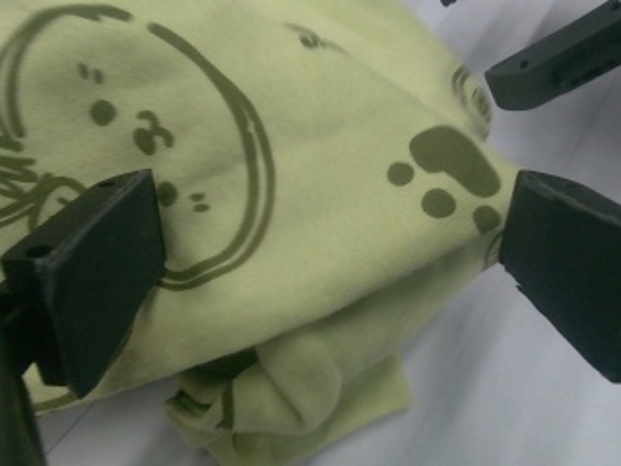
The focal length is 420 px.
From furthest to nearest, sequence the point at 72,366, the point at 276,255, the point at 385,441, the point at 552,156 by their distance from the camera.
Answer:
1. the point at 552,156
2. the point at 385,441
3. the point at 276,255
4. the point at 72,366

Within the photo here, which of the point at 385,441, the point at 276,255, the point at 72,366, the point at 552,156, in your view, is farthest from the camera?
the point at 552,156

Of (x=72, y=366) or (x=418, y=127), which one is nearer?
(x=72, y=366)

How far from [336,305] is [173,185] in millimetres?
49

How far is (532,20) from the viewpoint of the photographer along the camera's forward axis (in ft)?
0.774

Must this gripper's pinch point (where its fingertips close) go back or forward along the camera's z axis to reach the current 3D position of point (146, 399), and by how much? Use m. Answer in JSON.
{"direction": "forward", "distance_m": 0.029}

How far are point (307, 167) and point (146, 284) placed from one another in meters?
0.045

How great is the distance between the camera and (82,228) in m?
0.072

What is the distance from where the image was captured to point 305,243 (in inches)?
3.76

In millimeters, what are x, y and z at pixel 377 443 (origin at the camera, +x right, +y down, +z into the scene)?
(23, 72, 144)

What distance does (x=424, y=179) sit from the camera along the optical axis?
0.098 m

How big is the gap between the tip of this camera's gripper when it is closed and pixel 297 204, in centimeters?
1.2

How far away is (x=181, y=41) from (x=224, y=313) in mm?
66

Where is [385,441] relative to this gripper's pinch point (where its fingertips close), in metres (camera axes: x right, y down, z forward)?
(0.023, 0.077, 0.037)

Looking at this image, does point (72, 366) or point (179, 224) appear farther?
point (179, 224)

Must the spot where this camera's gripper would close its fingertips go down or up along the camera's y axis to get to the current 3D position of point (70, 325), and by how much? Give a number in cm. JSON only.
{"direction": "down", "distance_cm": 2.0}

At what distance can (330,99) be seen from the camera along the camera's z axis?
102 millimetres

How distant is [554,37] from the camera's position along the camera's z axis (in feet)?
0.453

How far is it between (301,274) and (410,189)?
3.2 cm

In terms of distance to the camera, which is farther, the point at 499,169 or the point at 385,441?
the point at 385,441

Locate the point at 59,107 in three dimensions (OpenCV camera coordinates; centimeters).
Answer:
(-6.1, -3.1, 10.1)

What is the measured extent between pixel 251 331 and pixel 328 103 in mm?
56

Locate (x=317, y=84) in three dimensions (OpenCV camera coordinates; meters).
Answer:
(0.002, -0.036, 0.103)

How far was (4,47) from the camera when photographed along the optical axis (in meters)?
0.098

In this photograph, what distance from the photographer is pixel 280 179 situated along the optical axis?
0.325 feet

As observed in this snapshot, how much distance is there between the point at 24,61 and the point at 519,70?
143 millimetres

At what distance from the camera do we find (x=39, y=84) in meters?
0.100
